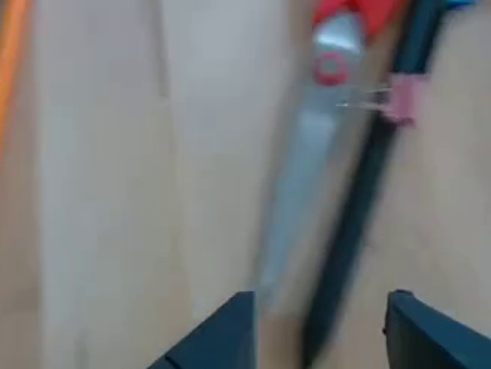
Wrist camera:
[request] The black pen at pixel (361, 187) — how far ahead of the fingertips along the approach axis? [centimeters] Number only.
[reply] 5
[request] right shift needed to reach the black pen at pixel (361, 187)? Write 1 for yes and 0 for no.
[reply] 1
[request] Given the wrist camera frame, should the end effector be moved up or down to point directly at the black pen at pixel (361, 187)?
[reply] up
